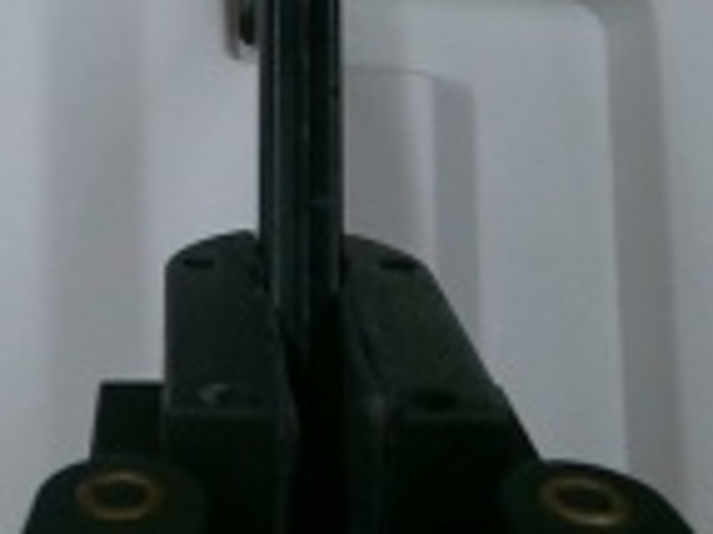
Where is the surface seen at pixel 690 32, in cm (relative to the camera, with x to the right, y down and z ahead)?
(4.8, -3.5, 16.8)

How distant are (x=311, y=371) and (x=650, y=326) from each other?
8.1cm

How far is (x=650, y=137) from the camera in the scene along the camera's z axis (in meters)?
0.164

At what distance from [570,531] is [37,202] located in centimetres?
8.1

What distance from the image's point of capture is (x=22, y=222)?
0.127 meters

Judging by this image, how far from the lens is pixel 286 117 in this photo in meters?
0.094

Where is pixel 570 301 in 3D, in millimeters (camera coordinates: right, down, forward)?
(29, 5, 159)

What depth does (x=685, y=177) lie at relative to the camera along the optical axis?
161mm

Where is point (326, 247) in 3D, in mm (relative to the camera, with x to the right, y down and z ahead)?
(-3, -2, 93)

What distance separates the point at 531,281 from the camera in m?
0.157

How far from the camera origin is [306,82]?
9.4 cm

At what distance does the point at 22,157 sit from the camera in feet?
0.422

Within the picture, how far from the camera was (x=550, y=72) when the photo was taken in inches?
6.52

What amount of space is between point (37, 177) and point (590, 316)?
8.0 centimetres

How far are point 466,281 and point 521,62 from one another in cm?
3.5

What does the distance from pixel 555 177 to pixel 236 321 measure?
0.280 ft

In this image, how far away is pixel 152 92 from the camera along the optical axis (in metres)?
0.139
